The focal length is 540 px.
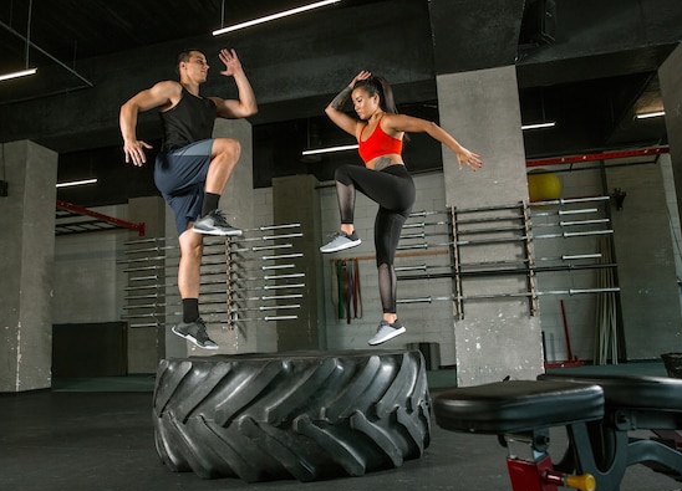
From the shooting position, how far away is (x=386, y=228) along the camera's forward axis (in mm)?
2637

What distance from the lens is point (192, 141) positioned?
2521 mm

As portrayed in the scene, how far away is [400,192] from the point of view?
255cm

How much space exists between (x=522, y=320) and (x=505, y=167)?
1455 millimetres

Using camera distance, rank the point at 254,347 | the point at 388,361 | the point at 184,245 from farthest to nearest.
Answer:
the point at 254,347 → the point at 184,245 → the point at 388,361

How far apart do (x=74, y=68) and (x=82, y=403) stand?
4.08m

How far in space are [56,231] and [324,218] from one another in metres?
5.62

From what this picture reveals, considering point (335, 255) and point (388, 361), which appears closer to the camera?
point (388, 361)

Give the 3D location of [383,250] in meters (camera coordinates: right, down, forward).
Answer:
(0.21, 0.02, 2.63)

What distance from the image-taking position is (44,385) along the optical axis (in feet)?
22.8

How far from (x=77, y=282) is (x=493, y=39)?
31.2ft

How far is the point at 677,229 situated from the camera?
8.54 meters

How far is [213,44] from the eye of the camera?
6.26 metres

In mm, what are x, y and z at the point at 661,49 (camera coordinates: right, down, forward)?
(3072, -1885, 5109)

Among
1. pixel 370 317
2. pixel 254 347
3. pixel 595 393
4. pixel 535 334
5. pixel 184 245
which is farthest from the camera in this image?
pixel 370 317

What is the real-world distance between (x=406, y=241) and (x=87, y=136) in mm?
4997

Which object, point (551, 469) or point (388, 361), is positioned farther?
point (388, 361)

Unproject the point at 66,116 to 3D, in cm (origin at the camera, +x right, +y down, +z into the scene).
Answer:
(-342, -161, 673)

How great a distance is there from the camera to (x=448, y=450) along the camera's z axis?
95.6 inches

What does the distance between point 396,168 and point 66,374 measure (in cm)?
933

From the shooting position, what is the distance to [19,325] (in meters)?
6.64

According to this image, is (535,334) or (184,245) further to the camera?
(535,334)

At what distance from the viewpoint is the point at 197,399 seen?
1990mm
